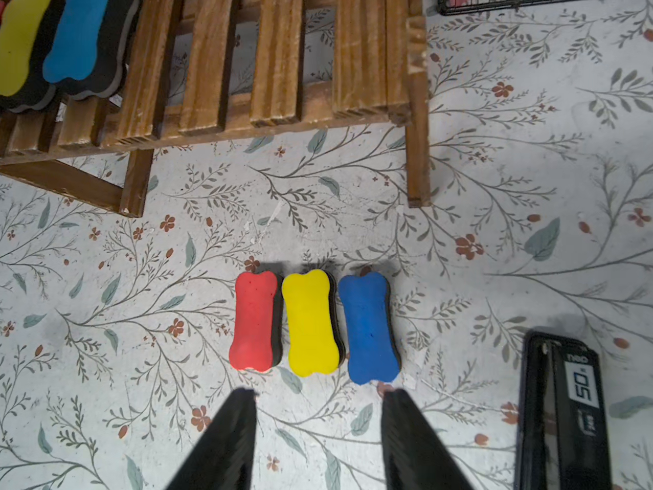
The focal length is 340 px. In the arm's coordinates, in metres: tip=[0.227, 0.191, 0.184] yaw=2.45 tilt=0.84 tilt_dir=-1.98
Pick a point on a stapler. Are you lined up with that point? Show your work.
Stapler: pixel (562, 430)
Going straight down, the gripper lands at: (391, 365)
Gap right in the picture ≈ 0.092 m
Gap up in the picture ≈ -0.026 m
Picture right, in the arm's axes = (cos(yaw), sin(yaw)) = (cos(2.45), sin(2.45)) = (-0.770, 0.638)
Picture up, in the arm's axes = (-sin(yaw), cos(yaw)) = (-0.638, -0.770)
Move = gap right × picture right + gap up × picture up = 0.092 × (-0.770, 0.638) + (-0.026) × (-0.638, -0.770) = (-0.054, 0.079) m
Goal = tip + move = (0.227, 0.191) + (-0.054, 0.079) = (0.173, 0.270) m
Length of the move = √((-0.054)² + 0.079²) = 0.096 m
Lined up (within 0.02 m)? 0.096 ≥ 0.02, so no
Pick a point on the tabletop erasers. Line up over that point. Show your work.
Tabletop erasers: pixel (313, 323)
Going straight down, the gripper lands at: (391, 365)
Gap right in the picture ≈ -0.057 m
Gap up in the picture ≈ 0.026 m
Picture right, in the arm's axes = (cos(yaw), sin(yaw)) = (cos(2.45), sin(2.45)) = (-0.770, 0.638)
Picture up, in the arm's axes = (-sin(yaw), cos(yaw)) = (-0.638, -0.770)
Move = gap right × picture right + gap up × picture up = -0.057 × (-0.770, 0.638) + 0.026 × (-0.638, -0.770) = (0.027, -0.056) m
Goal = tip + move = (0.227, 0.191) + (0.027, -0.056) = (0.254, 0.135) m
Length of the move = √(0.027² + (-0.056)²) = 0.062 m
Lined up before moving (within 0.02 m)? 0.062 ≥ 0.02, so no
